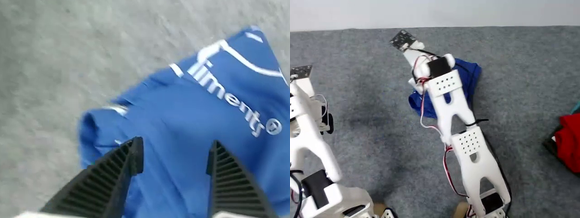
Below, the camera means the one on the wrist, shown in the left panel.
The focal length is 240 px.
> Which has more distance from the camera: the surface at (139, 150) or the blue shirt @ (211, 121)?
the blue shirt @ (211, 121)
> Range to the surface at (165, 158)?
19.5 centimetres
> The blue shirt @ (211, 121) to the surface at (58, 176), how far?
13.2 centimetres
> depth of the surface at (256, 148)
19.3 centimetres
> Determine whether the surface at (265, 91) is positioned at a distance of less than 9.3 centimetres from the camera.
no
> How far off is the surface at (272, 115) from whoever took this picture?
19.5 centimetres
